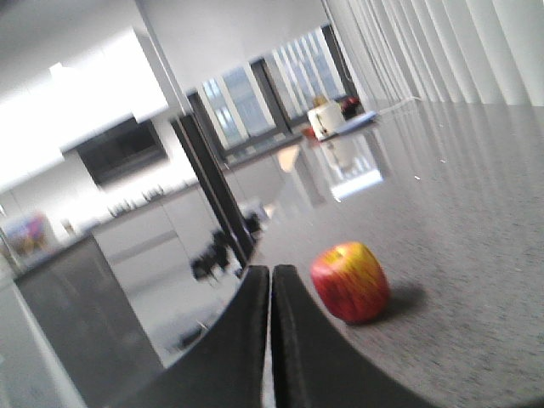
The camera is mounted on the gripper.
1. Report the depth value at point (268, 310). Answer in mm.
102 mm
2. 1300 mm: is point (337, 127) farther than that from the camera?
yes
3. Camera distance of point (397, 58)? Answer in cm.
211.5 cm
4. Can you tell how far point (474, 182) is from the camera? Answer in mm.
625 mm
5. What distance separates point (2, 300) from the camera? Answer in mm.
1680 mm
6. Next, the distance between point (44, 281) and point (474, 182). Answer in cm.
183.4 cm
